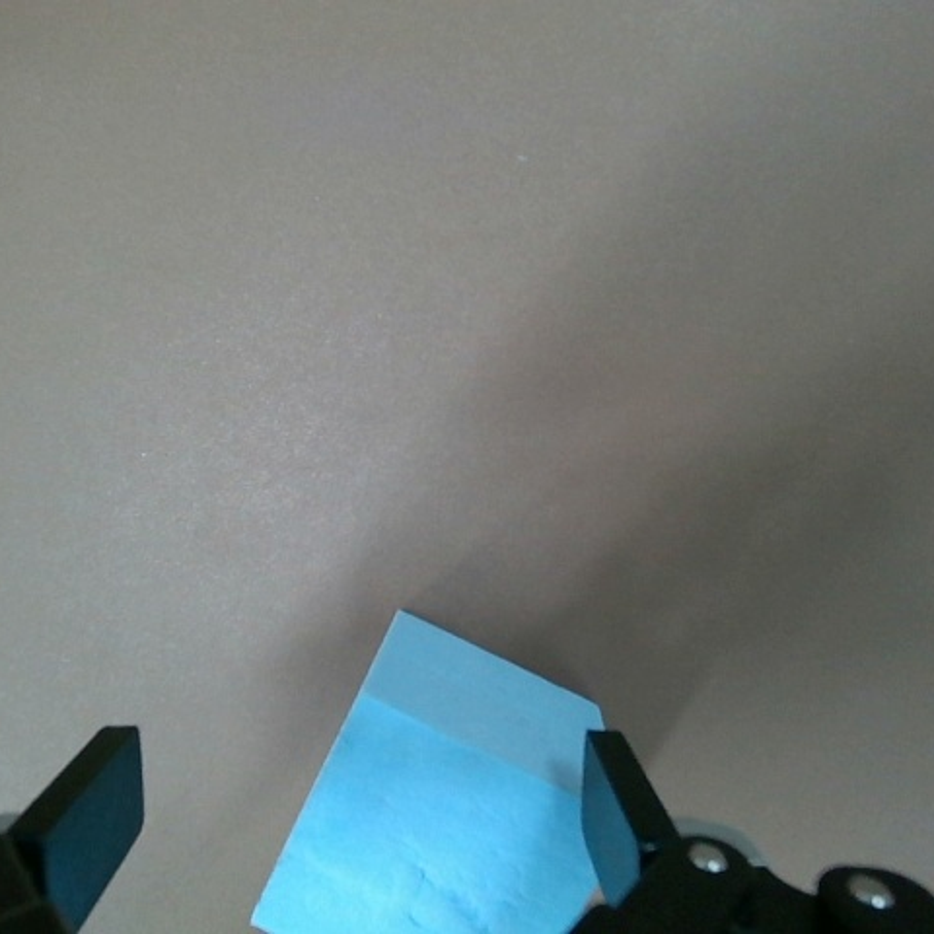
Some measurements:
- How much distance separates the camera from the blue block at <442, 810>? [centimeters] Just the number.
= 15
